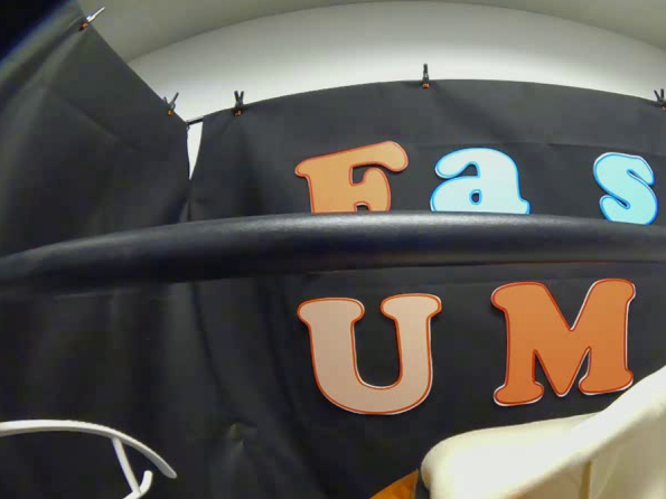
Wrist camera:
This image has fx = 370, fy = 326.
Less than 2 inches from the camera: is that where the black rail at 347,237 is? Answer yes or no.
no
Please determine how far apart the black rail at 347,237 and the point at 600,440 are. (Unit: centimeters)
11.8 centimeters
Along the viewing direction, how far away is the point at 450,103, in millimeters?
890 millimeters
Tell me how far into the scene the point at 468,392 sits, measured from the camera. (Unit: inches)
26.0 inches
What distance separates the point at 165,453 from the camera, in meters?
0.577 meters
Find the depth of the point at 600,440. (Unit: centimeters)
8.1 centimeters
